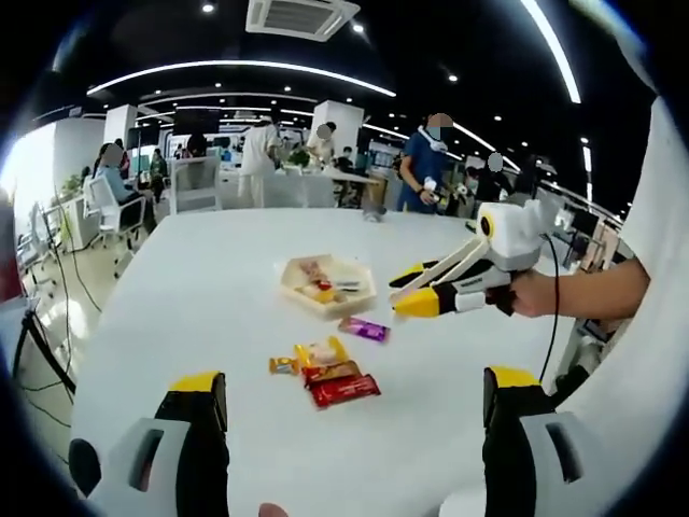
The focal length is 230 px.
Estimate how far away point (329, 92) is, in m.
4.25
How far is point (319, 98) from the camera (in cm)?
463.6
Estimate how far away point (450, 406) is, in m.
0.27
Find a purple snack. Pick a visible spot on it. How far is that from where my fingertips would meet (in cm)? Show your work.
Where the fingertips would meet: pixel (346, 354), depth ≈ 12.4 cm
Purple snack: pixel (352, 325), depth ≈ 39.4 cm
Forward = object depth - fingertip depth = 39.4 - 12.4 = 27.0 cm
Right of the fingertips ≈ 0.6 cm
Down from the fingertips ≈ 5.4 cm
Straight-line distance = sqrt(forward^2 + right^2 + down^2) = sqrt(27.0^2 + 0.6^2 + 5.4^2) = 27.5 cm
